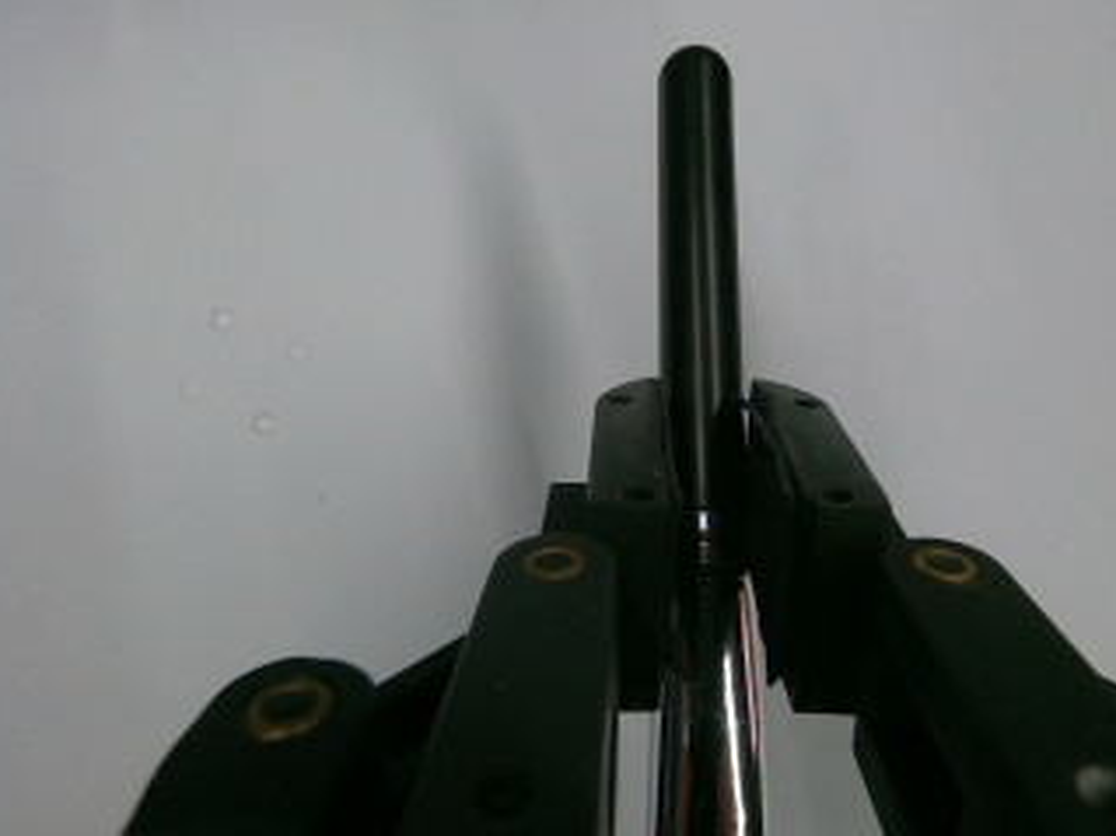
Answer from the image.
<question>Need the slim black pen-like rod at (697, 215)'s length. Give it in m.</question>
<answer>I'd guess 0.060 meters.</answer>
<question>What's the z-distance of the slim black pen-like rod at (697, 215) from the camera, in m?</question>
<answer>It's about 0.096 meters away.</answer>
